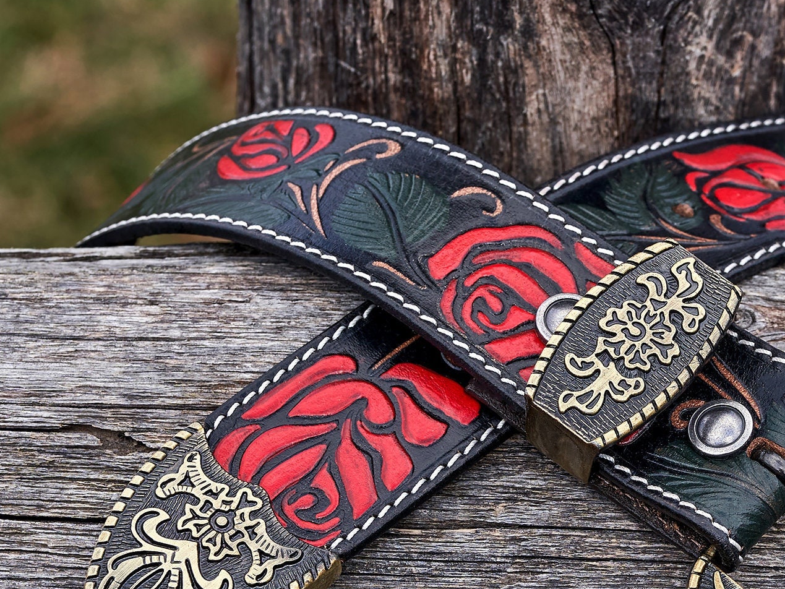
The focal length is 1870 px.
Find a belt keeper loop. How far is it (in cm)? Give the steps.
Pixel: (623, 353)
Edges: (539, 447), (705, 264)
Apparent size = sqrt((705 - 539)^2 + (447 - 264)^2) = 247 px
Real size ≈ 4.5 cm
Distance = focal length * real size / apparent size = 1870 * 4.5 / 247 = 34.1 cm
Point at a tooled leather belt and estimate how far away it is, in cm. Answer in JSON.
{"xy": [609, 398], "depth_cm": 34.0}
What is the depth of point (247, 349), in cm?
37.1
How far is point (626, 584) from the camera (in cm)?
35.3
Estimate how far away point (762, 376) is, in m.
0.36
